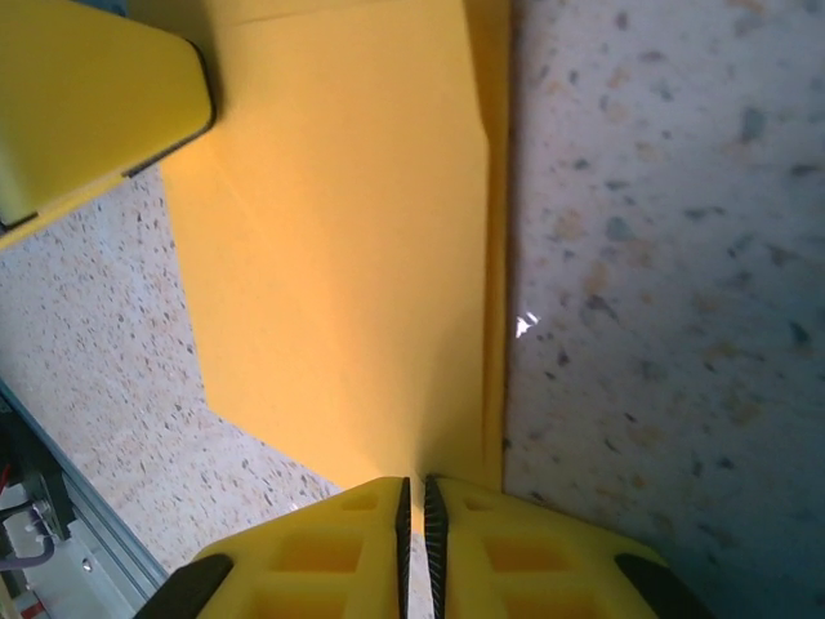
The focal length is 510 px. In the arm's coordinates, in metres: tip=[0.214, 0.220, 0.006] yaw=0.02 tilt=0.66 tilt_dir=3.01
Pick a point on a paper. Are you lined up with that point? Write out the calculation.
Paper: at (348, 245)
Where the gripper would land, going straight down: (425, 498)
Offset right in the picture: about -0.015 m
Offset up in the picture: about 0.046 m
Picture right, in the arm's axes = (cos(yaw), sin(yaw)) = (cos(0.02), sin(0.02)) = (1.000, 0.020)
Picture up, in the arm's axes = (-sin(yaw), cos(yaw)) = (-0.020, 1.000)
Move = offset right * picture right + offset up * picture up = -0.015 * (1.000, 0.020) + 0.046 * (-0.020, 1.000) = (-0.016, 0.046) m
Target = tip + move = (0.214, 0.220) + (-0.016, 0.046) = (0.198, 0.266) m
Distance to move = sqrt((-0.016)^2 + 0.046^2) = 0.049 m
Lined up (within 0.02 m)? 0.049 >= 0.02, so no
